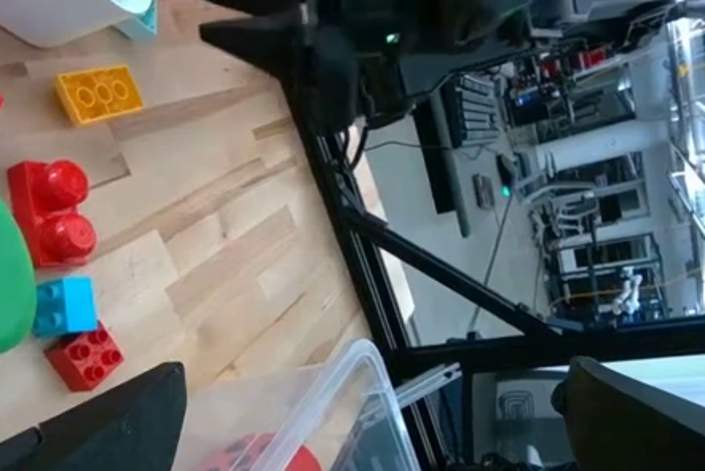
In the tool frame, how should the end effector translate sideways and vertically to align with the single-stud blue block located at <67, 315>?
The in-plane displacement from the gripper axis to the single-stud blue block located at <67, 315> amounts to 15.6 centimeters to the left and 5.7 centimeters down.
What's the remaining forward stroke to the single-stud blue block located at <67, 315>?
The single-stud blue block located at <67, 315>: 17.2 centimeters.
